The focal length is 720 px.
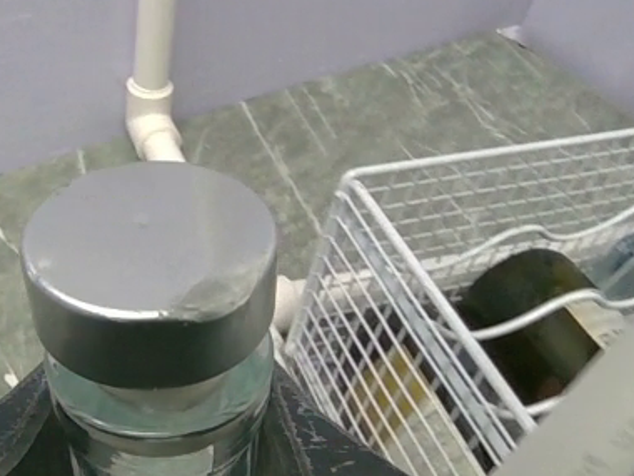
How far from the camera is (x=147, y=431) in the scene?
94 millimetres

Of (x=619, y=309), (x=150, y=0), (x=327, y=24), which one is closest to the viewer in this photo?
(x=619, y=309)

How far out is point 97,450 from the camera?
9.8cm

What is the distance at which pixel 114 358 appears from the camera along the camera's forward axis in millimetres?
83

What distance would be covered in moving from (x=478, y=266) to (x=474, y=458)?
16.0cm

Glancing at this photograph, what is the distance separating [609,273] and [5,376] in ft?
1.138

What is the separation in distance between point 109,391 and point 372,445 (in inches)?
10.83

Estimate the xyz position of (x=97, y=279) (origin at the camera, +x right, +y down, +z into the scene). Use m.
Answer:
(-0.026, 0.005, 0.083)

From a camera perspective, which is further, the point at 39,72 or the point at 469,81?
the point at 469,81

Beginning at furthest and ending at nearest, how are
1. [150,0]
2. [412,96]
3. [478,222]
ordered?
1. [412,96]
2. [478,222]
3. [150,0]

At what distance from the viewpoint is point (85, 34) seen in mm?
471

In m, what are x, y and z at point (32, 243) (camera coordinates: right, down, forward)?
(-0.036, 0.001, 0.086)

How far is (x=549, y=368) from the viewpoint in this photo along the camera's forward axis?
15.00 inches

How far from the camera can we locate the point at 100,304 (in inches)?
3.16

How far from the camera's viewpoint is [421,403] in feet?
1.082

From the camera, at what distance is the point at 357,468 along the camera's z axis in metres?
0.086

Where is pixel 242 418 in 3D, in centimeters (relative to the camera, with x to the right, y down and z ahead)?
(-1.1, 2.6, 10.1)

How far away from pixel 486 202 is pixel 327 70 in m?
0.189

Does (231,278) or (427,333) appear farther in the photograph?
(427,333)

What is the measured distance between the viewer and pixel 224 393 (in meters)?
0.094

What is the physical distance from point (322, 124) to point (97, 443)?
1.722ft

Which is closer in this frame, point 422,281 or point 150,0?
point 422,281

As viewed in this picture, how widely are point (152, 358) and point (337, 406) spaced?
0.966 feet
